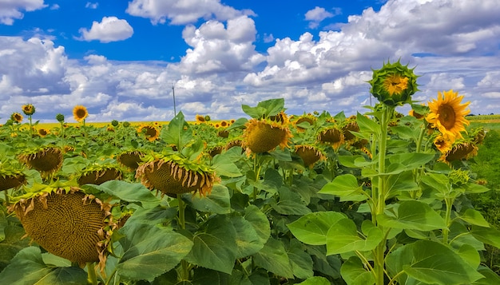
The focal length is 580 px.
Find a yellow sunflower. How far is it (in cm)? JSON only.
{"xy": [448, 114], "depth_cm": 186.5}
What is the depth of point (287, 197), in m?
2.213
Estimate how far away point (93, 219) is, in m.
1.197
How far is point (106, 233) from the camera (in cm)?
119.5
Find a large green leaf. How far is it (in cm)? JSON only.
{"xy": [150, 251], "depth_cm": 130.9}
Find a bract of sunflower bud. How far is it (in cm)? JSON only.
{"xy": [394, 84], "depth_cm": 150.1}
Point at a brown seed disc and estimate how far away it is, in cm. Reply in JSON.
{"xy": [65, 225], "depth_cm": 118.9}
